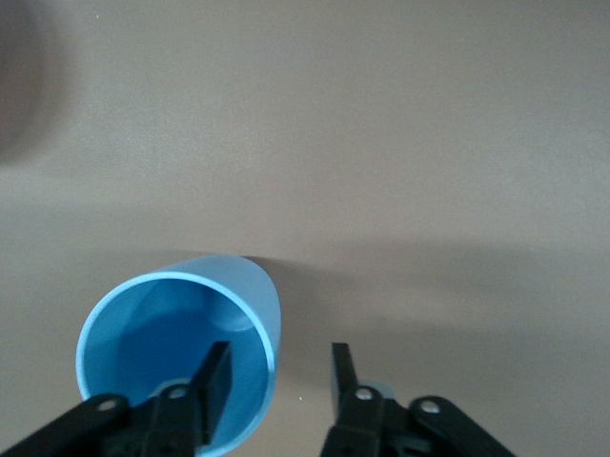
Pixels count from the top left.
| pixel (x=351, y=42) camera distance (cm) | 23.0 |
| pixel (x=330, y=48) depth value (cm) | 23.1 |
| pixel (x=273, y=298) depth value (cm) | 21.3 |
| distance from camera to pixel (x=237, y=24) (cm) | 23.1 |
| estimated 3D distance, pixel (x=330, y=48) to pixel (x=341, y=216) (cm) | 10.7 |
| measured depth of pixel (x=320, y=387) (cm) | 25.4 |
| pixel (x=341, y=216) z-depth (cm) | 24.2 |
